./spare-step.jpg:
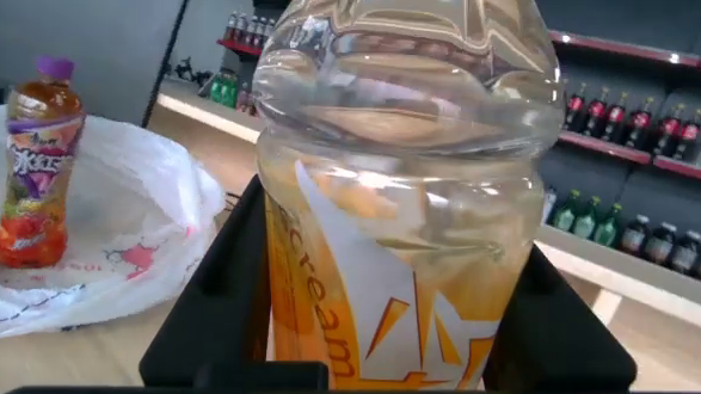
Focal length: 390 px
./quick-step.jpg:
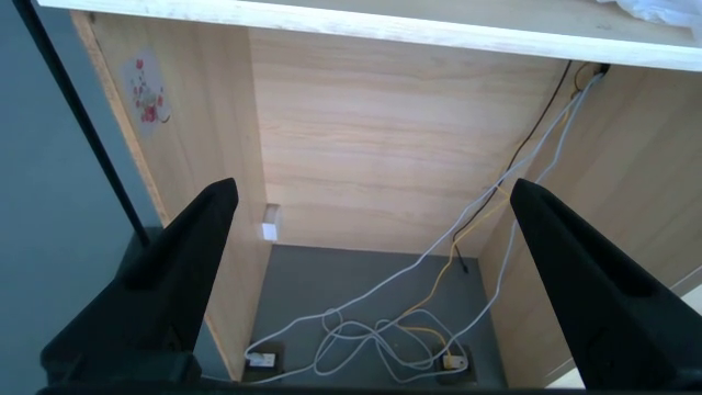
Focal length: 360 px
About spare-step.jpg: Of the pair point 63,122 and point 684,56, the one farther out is point 684,56.
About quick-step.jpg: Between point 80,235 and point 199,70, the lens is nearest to point 199,70.
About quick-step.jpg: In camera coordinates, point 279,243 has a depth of 4.2 feet.
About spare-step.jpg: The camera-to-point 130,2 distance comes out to 2.2 feet.
